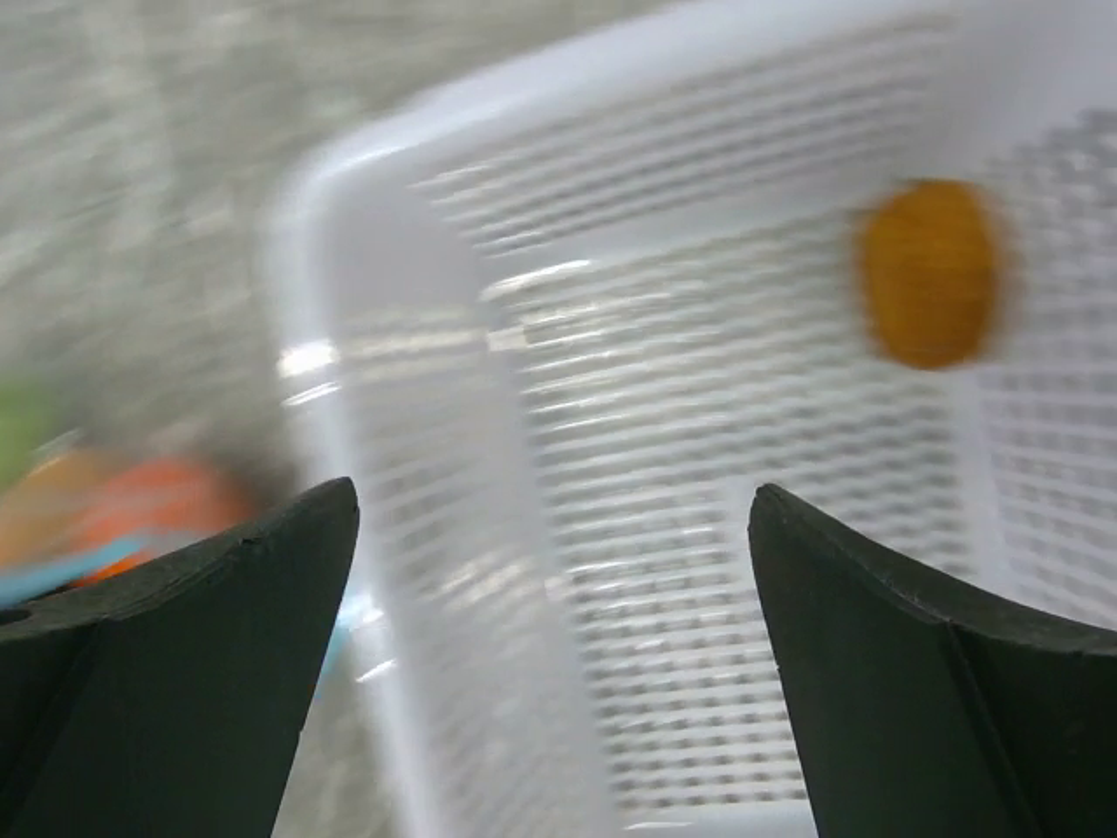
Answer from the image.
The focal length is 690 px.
[request] Can u tell how long the food at (925, 245) is
[reply] About 6.3 cm
[request] If you stretched a string from the white basket at (571, 323) straight to the food at (925, 245), how long would it be?
[reply] About 14.5 cm
[request] How far off is the white basket at (571, 323) from whoever took this picture?
[reply] About 30.9 cm
[request] Distance of the food at (925, 245) from the lens?
[reply] About 22.8 cm
